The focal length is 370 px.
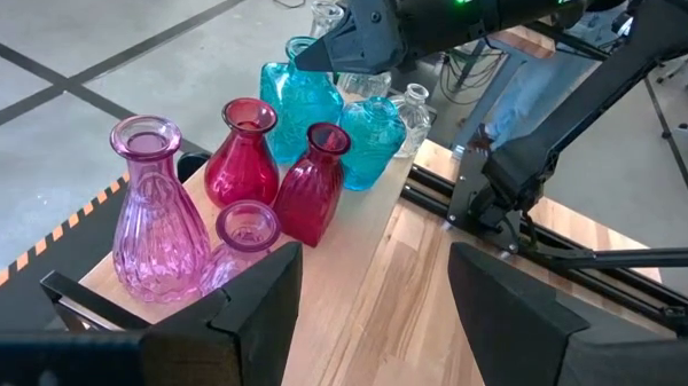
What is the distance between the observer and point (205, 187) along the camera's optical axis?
33.8 cm

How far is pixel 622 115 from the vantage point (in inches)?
131.74

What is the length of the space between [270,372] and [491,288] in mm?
51

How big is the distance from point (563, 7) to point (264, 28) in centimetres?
270.8

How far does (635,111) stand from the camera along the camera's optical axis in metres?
3.463

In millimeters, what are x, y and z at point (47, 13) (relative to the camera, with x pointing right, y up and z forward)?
(-1676, 1019, 2099)

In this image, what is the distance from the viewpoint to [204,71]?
2.141 m

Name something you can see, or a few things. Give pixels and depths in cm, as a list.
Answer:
- pale shelf [362,243]: 37.3 cm

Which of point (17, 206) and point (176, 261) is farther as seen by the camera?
point (17, 206)

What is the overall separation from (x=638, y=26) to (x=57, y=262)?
1565 mm

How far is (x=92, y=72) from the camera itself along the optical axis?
188.3 centimetres

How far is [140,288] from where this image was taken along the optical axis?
264 mm

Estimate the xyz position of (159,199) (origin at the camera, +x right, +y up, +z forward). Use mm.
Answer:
(-113, -4, 228)

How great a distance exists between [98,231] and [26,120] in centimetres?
69.5

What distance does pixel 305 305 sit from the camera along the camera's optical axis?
0.314m

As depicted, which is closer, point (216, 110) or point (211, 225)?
point (211, 225)

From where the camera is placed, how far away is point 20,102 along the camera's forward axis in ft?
5.355
